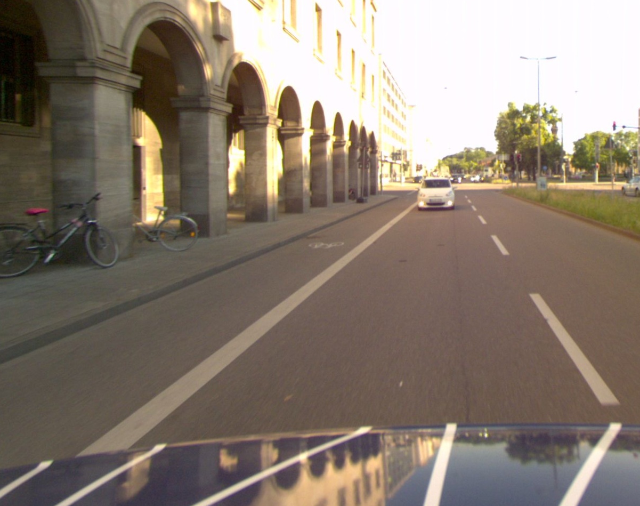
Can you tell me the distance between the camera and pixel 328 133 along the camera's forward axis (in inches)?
878

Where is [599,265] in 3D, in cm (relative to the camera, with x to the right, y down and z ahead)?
(487, 30, 766)

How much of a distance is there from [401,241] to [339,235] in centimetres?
255

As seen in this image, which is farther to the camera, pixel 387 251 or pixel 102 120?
pixel 387 251

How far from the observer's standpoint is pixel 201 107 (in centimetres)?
1193

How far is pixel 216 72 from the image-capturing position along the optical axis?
12.3 m

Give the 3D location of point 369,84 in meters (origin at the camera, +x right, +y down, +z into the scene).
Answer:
(3.43, -11.33, 32.10)

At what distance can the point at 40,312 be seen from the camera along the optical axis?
7.03 meters

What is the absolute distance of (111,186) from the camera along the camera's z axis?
9271mm

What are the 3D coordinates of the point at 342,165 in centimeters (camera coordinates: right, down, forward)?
(138, -467, 2615)

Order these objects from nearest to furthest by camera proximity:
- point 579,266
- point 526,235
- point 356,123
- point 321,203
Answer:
1. point 579,266
2. point 526,235
3. point 321,203
4. point 356,123

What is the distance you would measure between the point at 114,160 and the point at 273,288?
363 centimetres

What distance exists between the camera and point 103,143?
9.05 meters

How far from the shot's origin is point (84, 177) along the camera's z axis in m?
8.85

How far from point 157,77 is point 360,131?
591 inches

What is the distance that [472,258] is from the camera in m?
9.21

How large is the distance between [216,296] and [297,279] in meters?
1.32

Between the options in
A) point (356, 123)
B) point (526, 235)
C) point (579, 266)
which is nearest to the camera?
point (579, 266)

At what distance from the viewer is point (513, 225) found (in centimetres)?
1429

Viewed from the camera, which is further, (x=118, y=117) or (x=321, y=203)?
(x=321, y=203)

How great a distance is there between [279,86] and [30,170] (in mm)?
7071

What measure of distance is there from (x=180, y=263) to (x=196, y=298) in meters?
2.32

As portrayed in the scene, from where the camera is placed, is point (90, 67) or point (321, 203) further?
point (321, 203)
